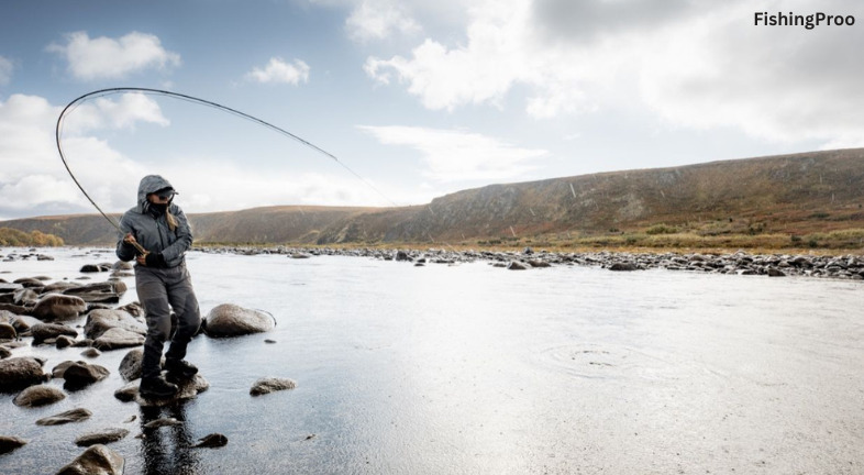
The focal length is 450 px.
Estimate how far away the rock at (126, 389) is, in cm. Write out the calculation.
Edge pixels: (114, 397), (139, 381)
Physical size ≈ 31.2 cm
Size in the image = √((139 − 114)² + (397 − 381)²) = 30 px
Depth = focal length × physical size ÷ size in the image = 450 × 31.2 ÷ 30 = 468.0 cm
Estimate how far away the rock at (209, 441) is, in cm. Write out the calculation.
Edge pixels: (195, 443), (228, 443)
Physical size ≈ 26.2 cm
Size in the image = 228 − 195 = 33 px
Depth = focal length × physical size ÷ size in the image = 450 × 26.2 ÷ 33 = 357.3 cm
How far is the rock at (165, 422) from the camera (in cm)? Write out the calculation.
Edge pixels: (143, 426), (182, 421)
Physical size ≈ 34.9 cm
Size in the image = √((182 − 143)² + (426 − 421)²) = 39 px
Depth = focal length × physical size ÷ size in the image = 450 × 34.9 ÷ 39 = 402.7 cm
